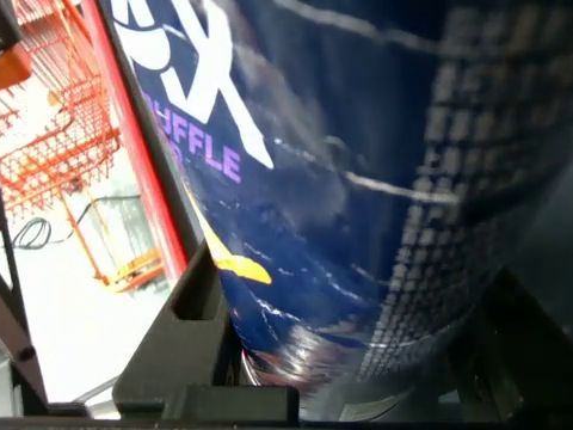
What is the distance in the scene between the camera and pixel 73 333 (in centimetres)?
115.6

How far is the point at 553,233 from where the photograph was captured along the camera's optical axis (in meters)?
0.191

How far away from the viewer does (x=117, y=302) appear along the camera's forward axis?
1.185m

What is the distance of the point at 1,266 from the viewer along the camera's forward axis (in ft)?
1.234

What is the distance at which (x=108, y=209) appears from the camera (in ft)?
4.294

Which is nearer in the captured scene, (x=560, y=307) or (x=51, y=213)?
(x=560, y=307)

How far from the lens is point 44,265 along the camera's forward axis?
49.02 inches

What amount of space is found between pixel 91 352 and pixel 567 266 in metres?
1.226

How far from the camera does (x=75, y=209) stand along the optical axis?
1.326 m

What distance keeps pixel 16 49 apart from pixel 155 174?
49.5 centimetres

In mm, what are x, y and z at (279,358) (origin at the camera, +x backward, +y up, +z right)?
(-84, -30, -1)

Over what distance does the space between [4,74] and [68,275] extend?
2.533ft

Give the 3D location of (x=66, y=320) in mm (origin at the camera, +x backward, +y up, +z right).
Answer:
(-1154, -297, -616)

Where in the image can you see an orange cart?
(63, 155)

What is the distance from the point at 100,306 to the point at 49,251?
26.7 cm

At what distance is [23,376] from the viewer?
33.2 centimetres

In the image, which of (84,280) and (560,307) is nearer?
(560,307)
